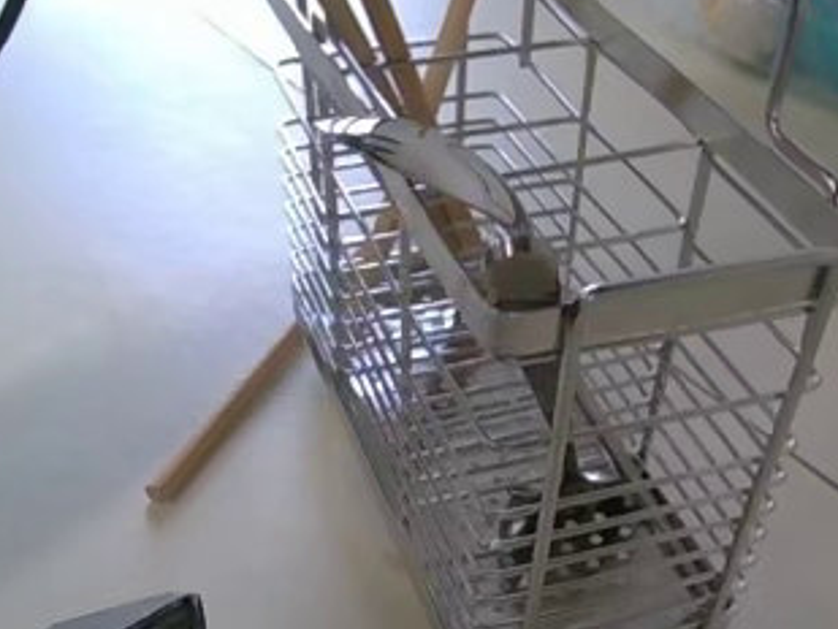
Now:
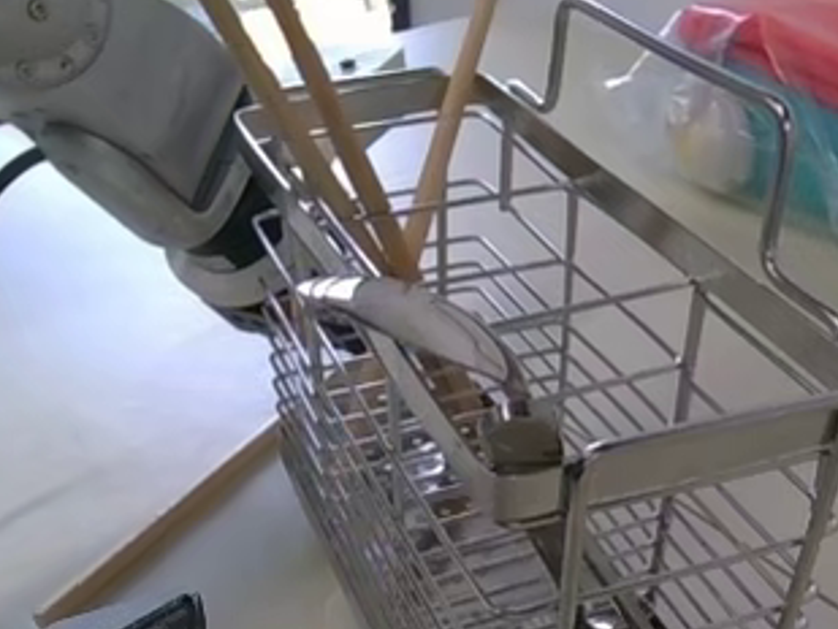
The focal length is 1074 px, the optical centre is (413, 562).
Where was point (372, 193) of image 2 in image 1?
[394, 42]
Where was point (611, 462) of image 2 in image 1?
[605, 304]
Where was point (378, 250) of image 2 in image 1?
[395, 97]
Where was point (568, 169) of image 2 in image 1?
[587, 25]
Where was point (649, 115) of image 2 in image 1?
out of view
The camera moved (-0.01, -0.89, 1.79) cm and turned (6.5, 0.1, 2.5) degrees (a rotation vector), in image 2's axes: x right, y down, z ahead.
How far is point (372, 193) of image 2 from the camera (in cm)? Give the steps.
In image 1: (394, 42)
Lens distortion: small
Without the rotation = (394, 42) rotated by (-6.5, -0.1, -2.5) degrees = (374, 186)
Shift in y = 186 - 193 = -7 px, too small to triangulate
Estimated depth: about 25.6 cm
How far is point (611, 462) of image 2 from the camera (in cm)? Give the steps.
In image 1: (605, 304)
Lens distortion: small
Without the rotation = (605, 304) rotated by (-6.5, -0.1, -2.5) degrees = (591, 422)
Shift in y = 422 - 462 = -40 px
Pixels from centre = 422 - 562 = -140 px
Depth = (focal length * move down - pixels from centre * move ahead) / shift = (1074 * (-0.89) - (-140) * 1.79) / (-40) = (-955.86 - (-250.6)) / (-40) = -705.26 / (-40) = 17.6 cm
